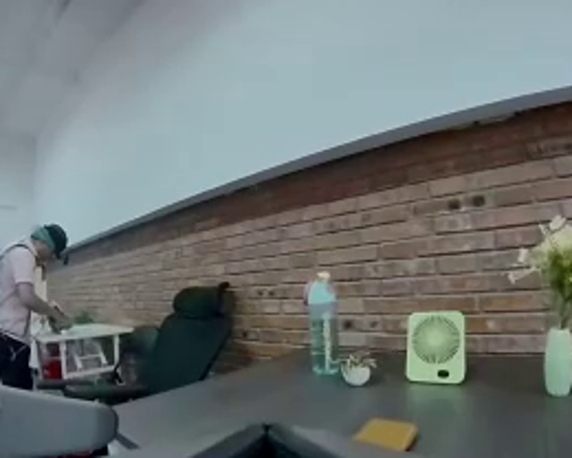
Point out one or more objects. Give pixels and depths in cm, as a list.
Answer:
- calculator (386, 434): 43.2 cm

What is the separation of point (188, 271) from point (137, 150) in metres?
0.833

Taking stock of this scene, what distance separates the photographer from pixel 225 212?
158.0cm

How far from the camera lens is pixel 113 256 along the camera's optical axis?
2.327 metres

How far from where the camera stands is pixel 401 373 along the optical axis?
0.783 m

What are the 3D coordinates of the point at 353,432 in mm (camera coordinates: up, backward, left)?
(-337, -488, -115)

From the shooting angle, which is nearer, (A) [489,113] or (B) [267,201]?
(A) [489,113]

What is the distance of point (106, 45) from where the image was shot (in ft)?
8.366

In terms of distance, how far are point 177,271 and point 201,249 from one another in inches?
9.78

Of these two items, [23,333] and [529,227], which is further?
[23,333]

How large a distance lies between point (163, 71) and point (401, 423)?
2.043 m

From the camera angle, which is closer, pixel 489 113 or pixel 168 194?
pixel 489 113

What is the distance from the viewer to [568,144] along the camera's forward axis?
2.520 feet

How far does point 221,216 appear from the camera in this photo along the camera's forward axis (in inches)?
62.86

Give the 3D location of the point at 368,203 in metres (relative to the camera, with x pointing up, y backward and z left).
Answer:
(0.090, -1.135, -0.284)

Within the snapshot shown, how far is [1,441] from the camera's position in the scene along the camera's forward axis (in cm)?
10.1

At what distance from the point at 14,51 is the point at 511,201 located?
12.942 feet

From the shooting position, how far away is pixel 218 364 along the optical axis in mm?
1520
